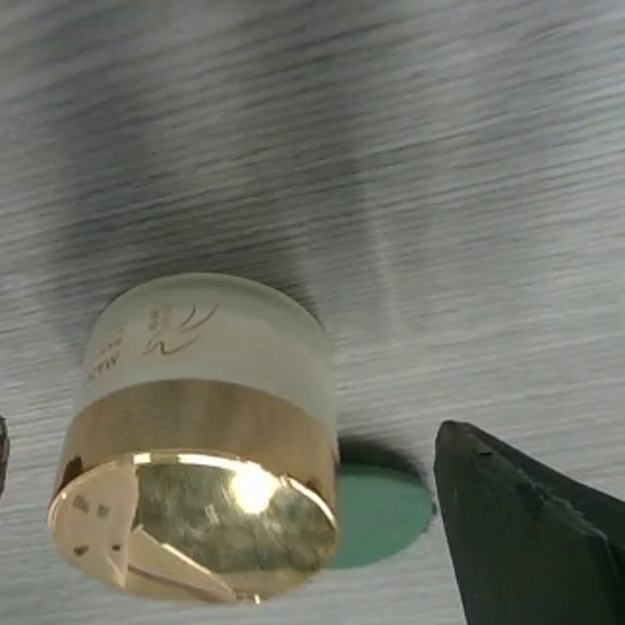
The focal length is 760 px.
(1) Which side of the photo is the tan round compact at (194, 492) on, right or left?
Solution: left
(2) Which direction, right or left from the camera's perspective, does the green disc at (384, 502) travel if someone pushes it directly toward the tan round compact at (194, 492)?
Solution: left
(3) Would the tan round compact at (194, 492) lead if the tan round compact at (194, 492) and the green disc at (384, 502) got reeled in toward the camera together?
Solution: yes
